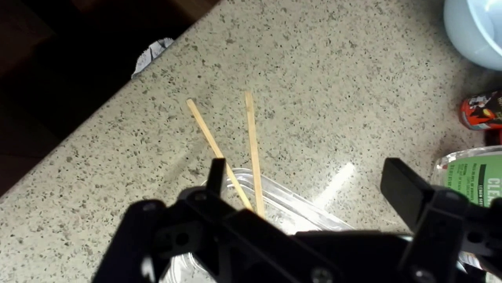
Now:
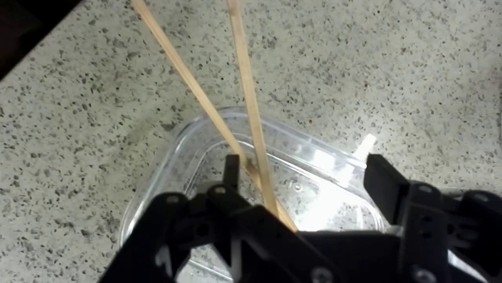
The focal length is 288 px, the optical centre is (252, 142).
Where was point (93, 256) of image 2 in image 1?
hidden
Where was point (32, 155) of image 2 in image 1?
[96, 185]
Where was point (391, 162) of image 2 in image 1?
[349, 206]
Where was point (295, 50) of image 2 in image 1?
[287, 121]
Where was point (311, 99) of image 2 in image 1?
[295, 157]
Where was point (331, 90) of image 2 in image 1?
[311, 151]
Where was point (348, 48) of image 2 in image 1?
[325, 121]
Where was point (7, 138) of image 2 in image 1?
[79, 172]
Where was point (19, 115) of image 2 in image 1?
[89, 156]
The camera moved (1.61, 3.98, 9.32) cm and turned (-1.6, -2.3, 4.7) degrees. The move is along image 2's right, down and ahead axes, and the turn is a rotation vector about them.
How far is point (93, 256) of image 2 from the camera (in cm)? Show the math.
In image 1: hidden, so can't triangulate
Depth ≈ 20.8 cm
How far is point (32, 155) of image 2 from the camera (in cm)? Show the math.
In image 1: (96, 185)
Lens distortion: small
Corrected for the turn = (96, 185) rotated by (1.6, 2.3, -4.7) degrees = (115, 188)
Parallax in x = 115 − 32 = 83 px
Pixels from centre = 115 − 252 = -137 px
Depth = (focal length × move right − pixels from centre × move ahead) / parallax = (288 × 1.61 − (-137) × 9.32) / 83 = (463.68 − (-1276.84)) / 83 = 1740.52 / 83 = 21.0 cm
